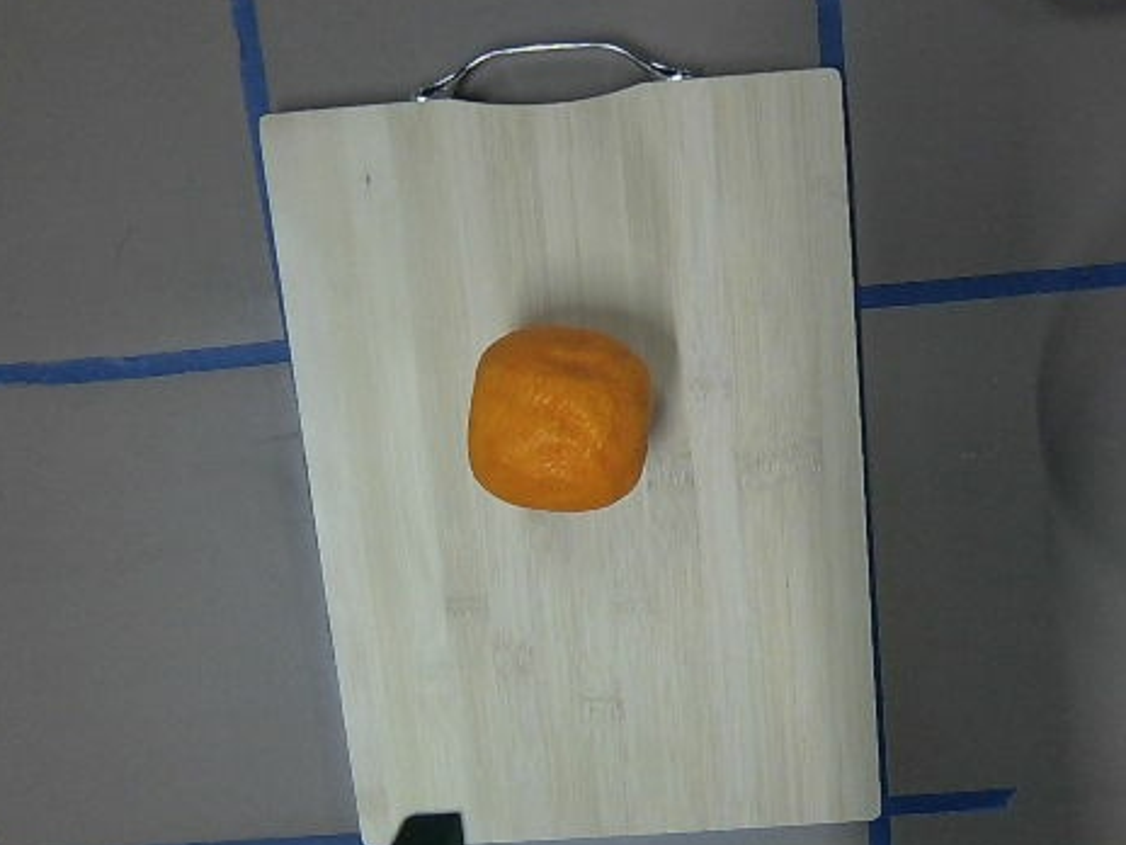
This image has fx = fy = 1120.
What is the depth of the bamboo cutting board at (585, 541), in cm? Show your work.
Actual span ≈ 32.4 cm
Edge pixels: (551, 106), (608, 834)
Span in the image = √((608 − 551)² + (834 − 106)²) = 730 px
Distance from the camera = focal length × actual span ÷ span in the image = 1120 × 32.4 ÷ 730 = 49.7 cm
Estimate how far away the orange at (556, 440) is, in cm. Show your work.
Actual span ≈ 7.0 cm
Edge pixels: (548, 508), (571, 329)
Span in the image = √((571 − 548)² + (508 − 329)²) = 180 px
Distance from the camera = focal length × actual span ÷ span in the image = 1120 × 7.0 ÷ 180 = 43.6 cm
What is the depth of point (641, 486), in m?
0.487
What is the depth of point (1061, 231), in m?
0.472
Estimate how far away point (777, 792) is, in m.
0.512
